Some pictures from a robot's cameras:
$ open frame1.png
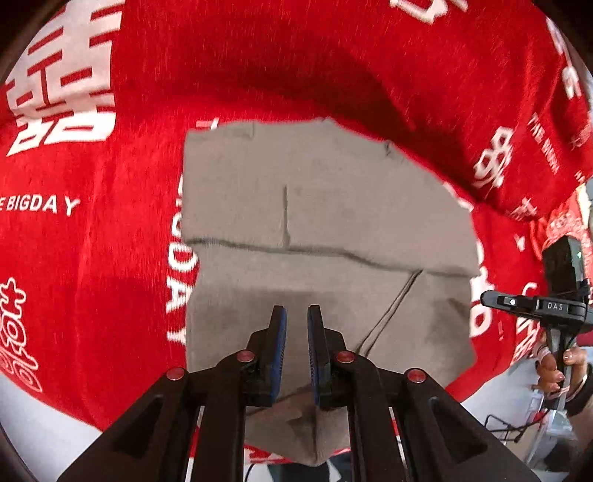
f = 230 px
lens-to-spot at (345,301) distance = 25 centimetres
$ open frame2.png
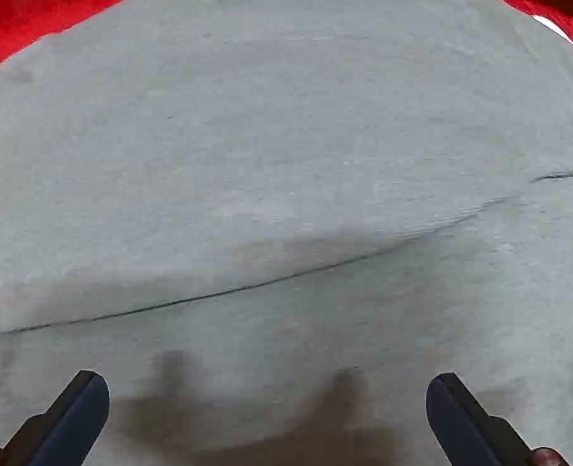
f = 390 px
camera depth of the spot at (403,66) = 21 centimetres
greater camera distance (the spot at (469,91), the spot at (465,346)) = the spot at (469,91)
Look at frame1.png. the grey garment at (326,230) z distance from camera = 26 centimetres
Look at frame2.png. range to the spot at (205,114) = 19 centimetres
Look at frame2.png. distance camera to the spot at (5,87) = 20 centimetres
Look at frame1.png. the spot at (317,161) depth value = 30 centimetres
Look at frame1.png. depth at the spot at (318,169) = 29 centimetres
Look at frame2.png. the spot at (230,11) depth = 22 centimetres
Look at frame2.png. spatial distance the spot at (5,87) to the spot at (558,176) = 35 centimetres
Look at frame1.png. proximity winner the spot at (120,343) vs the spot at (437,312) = the spot at (120,343)
